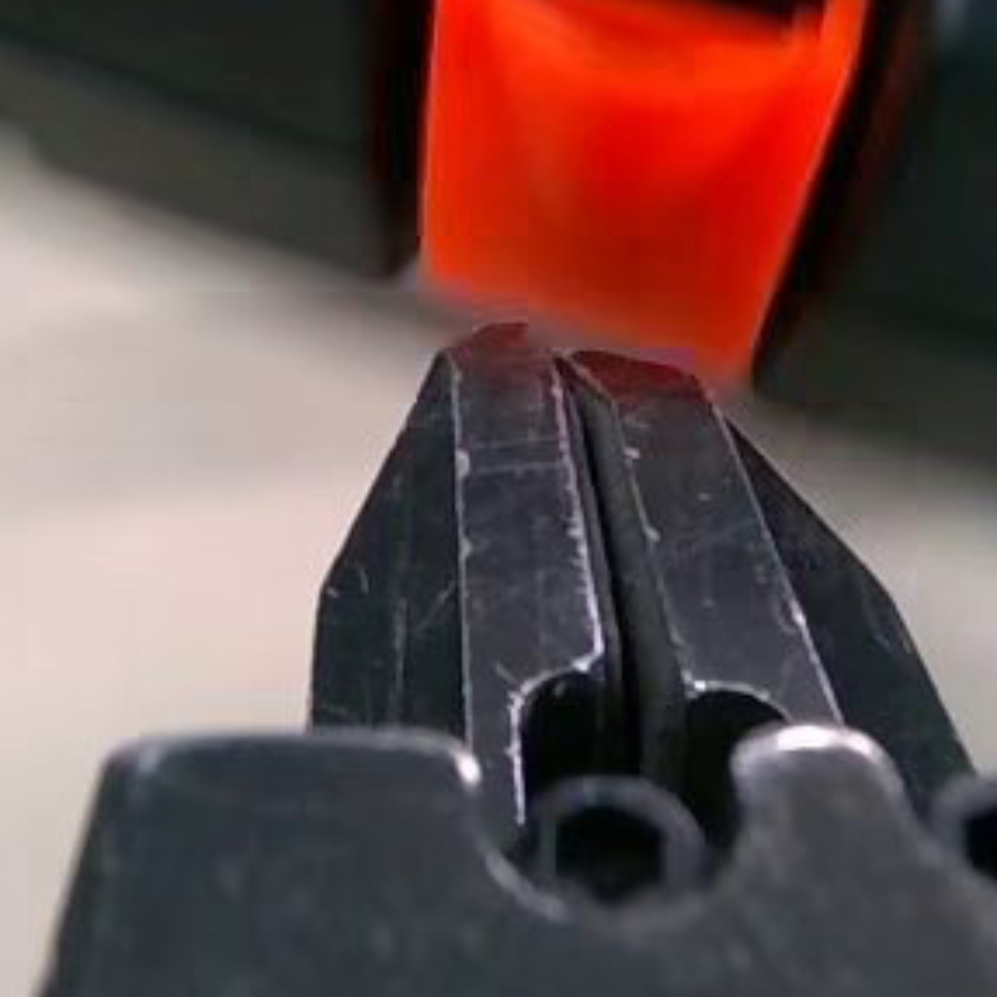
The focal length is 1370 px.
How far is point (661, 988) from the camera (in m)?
0.046
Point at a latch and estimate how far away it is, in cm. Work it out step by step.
Position in the image: (627, 144)
Opposite edges: (424, 86), (813, 177)
Size in the image = √((813 − 424)² + (177 − 86)²) = 400 px
True size ≈ 2.7 cm
Distance = focal length × true size ÷ size in the image = 1370 × 2.7 ÷ 400 = 9.2 cm
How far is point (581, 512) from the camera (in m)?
0.074
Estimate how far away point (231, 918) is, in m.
0.048
